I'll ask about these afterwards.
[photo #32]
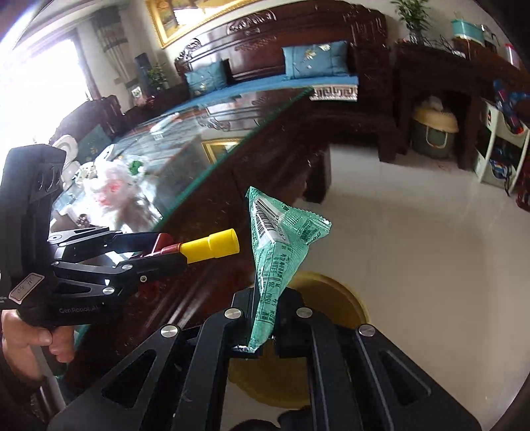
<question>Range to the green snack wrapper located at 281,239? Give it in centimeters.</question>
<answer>9.6 cm.</answer>
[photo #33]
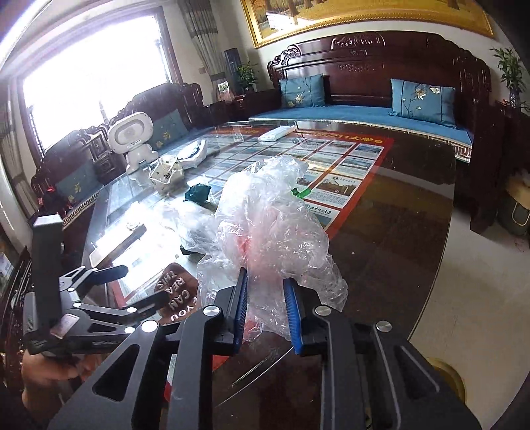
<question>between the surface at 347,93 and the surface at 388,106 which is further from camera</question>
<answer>The surface at 347,93.</answer>
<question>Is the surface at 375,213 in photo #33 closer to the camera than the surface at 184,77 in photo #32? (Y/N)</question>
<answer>Y.</answer>
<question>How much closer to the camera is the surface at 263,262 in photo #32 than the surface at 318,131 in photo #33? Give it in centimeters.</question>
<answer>55.1 cm.</answer>
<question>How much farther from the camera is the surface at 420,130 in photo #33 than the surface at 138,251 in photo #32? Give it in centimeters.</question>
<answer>55.8 cm.</answer>
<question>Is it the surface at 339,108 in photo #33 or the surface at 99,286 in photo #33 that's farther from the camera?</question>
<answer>The surface at 339,108 in photo #33.</answer>
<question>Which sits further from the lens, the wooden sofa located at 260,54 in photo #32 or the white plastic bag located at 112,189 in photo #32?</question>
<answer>The wooden sofa.</answer>
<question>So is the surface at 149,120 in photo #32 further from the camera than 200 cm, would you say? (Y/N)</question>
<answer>N.</answer>
